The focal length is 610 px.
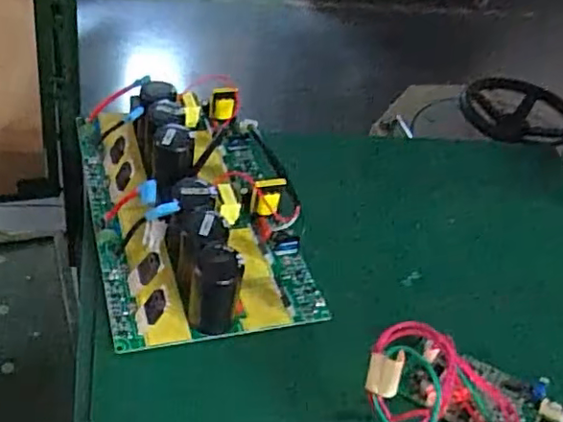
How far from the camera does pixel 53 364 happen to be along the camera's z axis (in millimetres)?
965

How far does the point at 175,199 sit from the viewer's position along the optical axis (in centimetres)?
38.2

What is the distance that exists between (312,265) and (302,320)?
1.89 inches

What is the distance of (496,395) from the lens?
1.196 ft

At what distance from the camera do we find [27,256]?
1.109 metres

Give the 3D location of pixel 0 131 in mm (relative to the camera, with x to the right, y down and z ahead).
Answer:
(-449, -127, 925)

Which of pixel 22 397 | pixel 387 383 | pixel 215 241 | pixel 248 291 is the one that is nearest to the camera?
pixel 387 383

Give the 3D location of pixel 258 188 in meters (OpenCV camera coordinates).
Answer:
(-0.017, -0.016, 0.433)

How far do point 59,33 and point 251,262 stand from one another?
632mm

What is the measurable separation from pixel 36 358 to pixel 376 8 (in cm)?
219.6

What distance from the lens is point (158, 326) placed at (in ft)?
1.183

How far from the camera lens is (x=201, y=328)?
1.215 ft

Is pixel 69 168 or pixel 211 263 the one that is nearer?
pixel 211 263

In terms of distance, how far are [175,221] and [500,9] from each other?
2.503 metres

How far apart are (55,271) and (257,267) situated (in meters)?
0.802

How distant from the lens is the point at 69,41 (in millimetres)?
890

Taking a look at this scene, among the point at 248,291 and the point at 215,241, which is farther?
the point at 248,291

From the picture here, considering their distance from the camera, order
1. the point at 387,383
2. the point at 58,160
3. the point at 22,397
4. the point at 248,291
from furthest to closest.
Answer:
1. the point at 58,160
2. the point at 22,397
3. the point at 248,291
4. the point at 387,383

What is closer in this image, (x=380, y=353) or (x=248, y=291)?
(x=380, y=353)

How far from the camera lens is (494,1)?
2600mm

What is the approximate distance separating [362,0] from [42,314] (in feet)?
6.875

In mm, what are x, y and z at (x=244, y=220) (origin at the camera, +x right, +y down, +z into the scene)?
(-28, 7, 446)

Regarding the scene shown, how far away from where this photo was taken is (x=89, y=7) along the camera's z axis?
252.7cm
